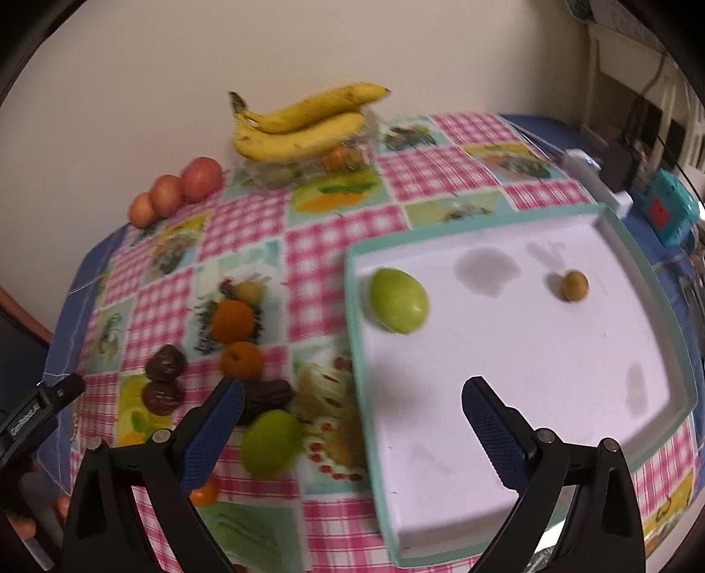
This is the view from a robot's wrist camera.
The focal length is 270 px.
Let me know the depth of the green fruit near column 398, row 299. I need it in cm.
17.6
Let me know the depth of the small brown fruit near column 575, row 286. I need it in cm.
16.2
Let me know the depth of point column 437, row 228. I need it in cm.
21.0
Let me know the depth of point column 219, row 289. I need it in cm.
26.6
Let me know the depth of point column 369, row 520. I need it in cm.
13.7
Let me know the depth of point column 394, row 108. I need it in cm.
37.7
